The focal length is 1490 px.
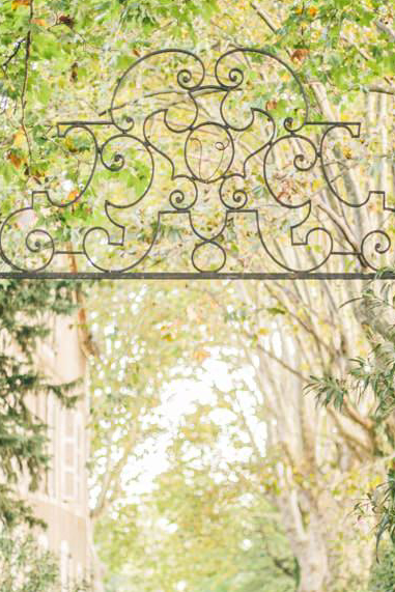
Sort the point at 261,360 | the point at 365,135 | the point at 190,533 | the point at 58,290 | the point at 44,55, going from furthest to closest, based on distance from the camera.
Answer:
the point at 190,533, the point at 261,360, the point at 58,290, the point at 365,135, the point at 44,55

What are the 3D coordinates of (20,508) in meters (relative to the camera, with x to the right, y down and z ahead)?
(-2.33, 2.79, 19.45)

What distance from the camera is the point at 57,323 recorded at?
35571 mm

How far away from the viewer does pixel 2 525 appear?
1978 cm

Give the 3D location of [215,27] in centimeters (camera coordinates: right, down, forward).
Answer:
(22, -326, 1832)

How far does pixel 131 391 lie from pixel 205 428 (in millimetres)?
2791

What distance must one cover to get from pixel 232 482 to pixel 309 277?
35.4 meters

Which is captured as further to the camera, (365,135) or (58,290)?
(58,290)

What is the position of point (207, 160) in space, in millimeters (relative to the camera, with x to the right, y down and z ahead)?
(148, -1900, 21027)

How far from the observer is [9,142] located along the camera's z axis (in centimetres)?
1342

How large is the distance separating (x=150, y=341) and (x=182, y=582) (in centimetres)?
2233

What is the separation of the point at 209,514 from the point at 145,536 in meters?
10.4

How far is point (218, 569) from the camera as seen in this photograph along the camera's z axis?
179 ft

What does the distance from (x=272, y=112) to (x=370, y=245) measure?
4.95m

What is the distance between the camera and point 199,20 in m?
17.7

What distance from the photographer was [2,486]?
1921 centimetres

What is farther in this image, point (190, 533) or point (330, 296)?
point (190, 533)

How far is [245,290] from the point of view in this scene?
24637 millimetres

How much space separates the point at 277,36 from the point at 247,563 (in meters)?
42.5

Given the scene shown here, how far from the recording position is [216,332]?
32.3m

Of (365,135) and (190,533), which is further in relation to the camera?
(190,533)

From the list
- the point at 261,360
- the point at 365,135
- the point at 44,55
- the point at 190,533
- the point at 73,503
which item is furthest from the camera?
the point at 190,533

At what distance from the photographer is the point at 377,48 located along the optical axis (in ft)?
43.6
